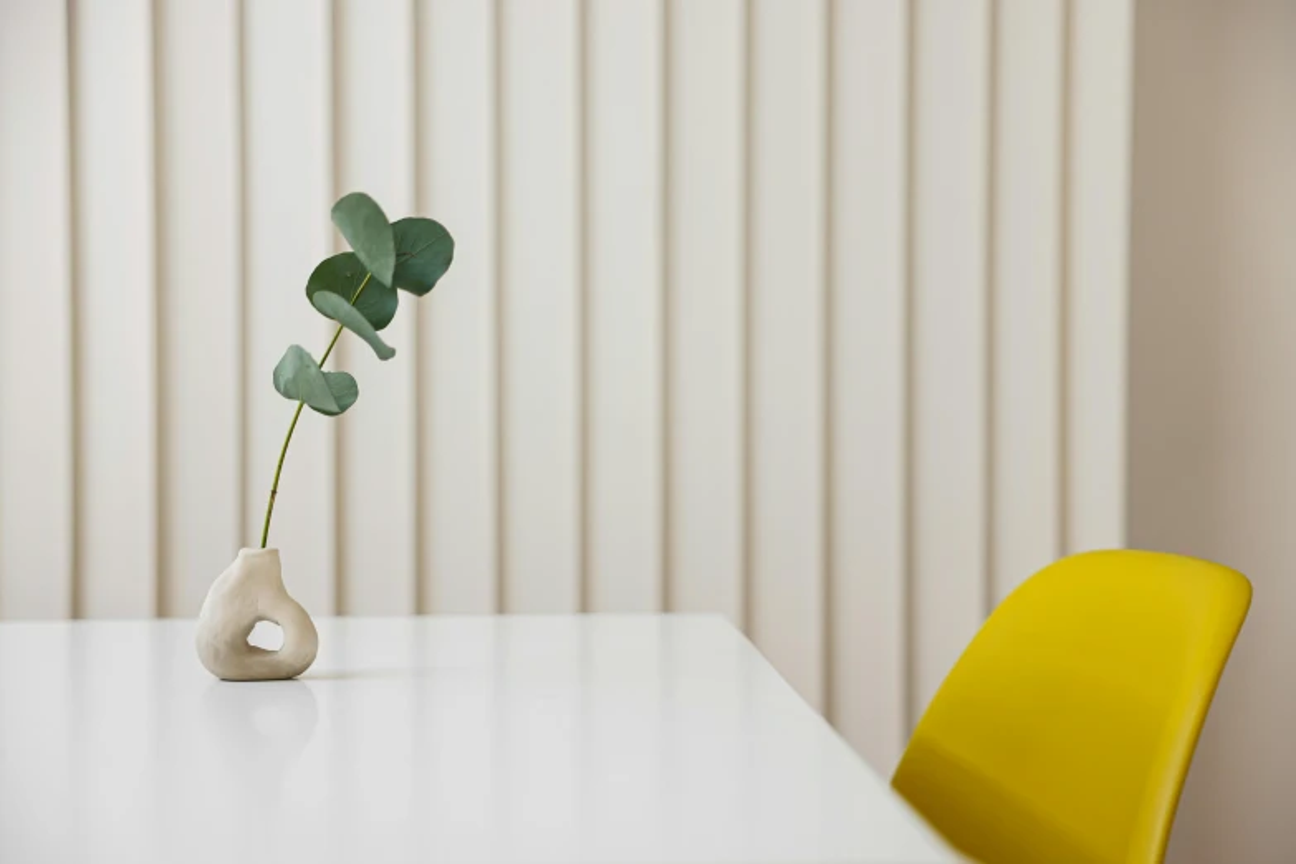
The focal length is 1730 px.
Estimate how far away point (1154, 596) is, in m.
1.336
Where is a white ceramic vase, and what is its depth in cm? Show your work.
Location: (244, 613)
Opposite edges: (240, 552), (264, 679)
Span in the image = √((264 - 240)² + (679 - 552)²) = 129 px
Actual span ≈ 10.3 cm
Depth = focal length × actual span / span in the image = 1730 × 10.3 / 129 = 138.1 cm
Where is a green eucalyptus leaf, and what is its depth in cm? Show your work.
Location: (366, 234)
Opposite edges: (346, 196), (391, 282)
Span in the image = √((391 - 346)² + (282 - 196)²) = 97 px
Actual span ≈ 7.2 cm
Depth = focal length × actual span / span in the image = 1730 × 7.2 / 97 = 128.4 cm
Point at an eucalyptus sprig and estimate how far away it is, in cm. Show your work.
Location: (358, 305)
Opposite edges: (262, 547), (404, 219)
Span in the image = √((404 - 262)² + (547 - 219)²) = 357 px
Actual span ≈ 28.5 cm
Depth = focal length × actual span / span in the image = 1730 × 28.5 / 357 = 138.1 cm
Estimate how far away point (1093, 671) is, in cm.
135.7
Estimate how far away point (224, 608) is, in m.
1.370
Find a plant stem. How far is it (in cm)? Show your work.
Location: (292, 426)
Opposite edges: (262, 545), (368, 273)
Span in the image = √((368 - 262)² + (545 - 273)²) = 292 px
Actual span ≈ 23.6 cm
Depth = focal length × actual span / span in the image = 1730 × 23.6 / 292 = 139.8 cm
